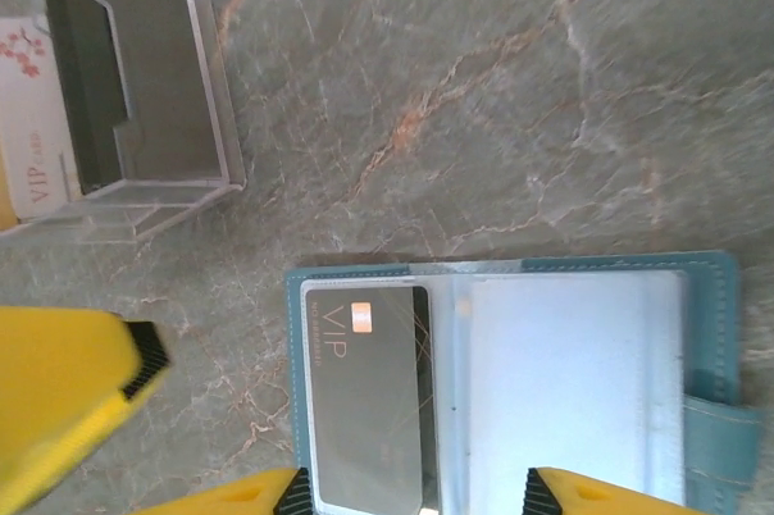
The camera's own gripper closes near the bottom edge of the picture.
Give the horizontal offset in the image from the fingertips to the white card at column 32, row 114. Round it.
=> left: 17cm
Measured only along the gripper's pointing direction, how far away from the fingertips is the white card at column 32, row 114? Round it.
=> 16cm
